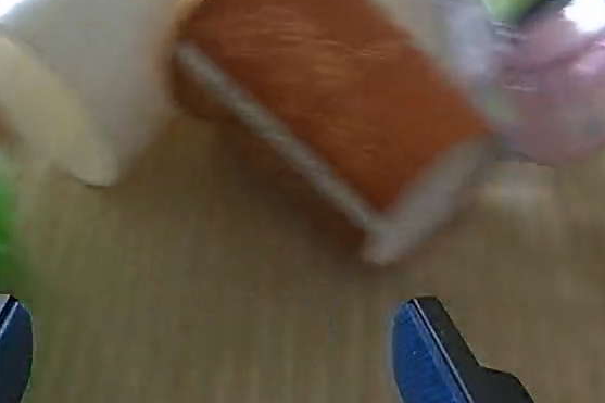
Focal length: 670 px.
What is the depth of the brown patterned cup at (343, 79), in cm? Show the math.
Physical span ≈ 5.4 cm
Endpoints: (258, 158), (400, 28)
Apparent span = √((400 - 258)² + (158 - 28)²) = 193 px
Distance = focal length × physical span / apparent span = 670 × 5.4 / 193 = 18.7 cm
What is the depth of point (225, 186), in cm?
23.1
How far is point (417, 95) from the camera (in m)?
0.168
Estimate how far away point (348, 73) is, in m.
0.173
